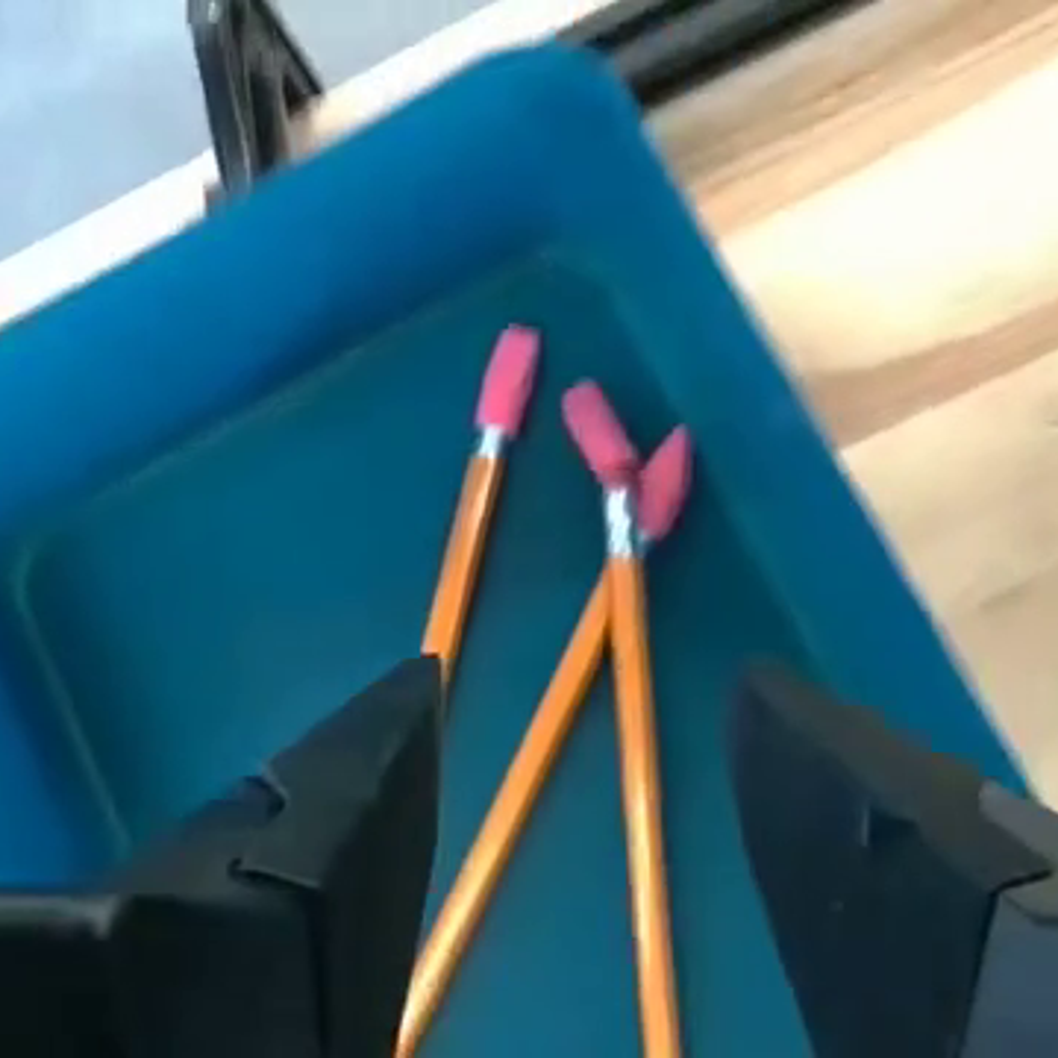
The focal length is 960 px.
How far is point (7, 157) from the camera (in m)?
1.235
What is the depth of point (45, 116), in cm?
123.4
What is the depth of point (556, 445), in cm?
22.9
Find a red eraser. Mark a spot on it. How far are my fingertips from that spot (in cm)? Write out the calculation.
Where the fingertips would meet: pixel (602, 704), depth ≈ 11.0 cm
Red eraser: pixel (518, 348), depth ≈ 22.6 cm
Ahead = object depth - fingertip depth = 22.6 - 11.0 = 11.6 cm
Right of the fingertips ≈ -0.9 cm
Down from the fingertips ≈ -6.4 cm
Total distance = √(ahead² + right² + down²) = √(11.6² + (-0.9)² + (-6.4)²) = 13.3 cm
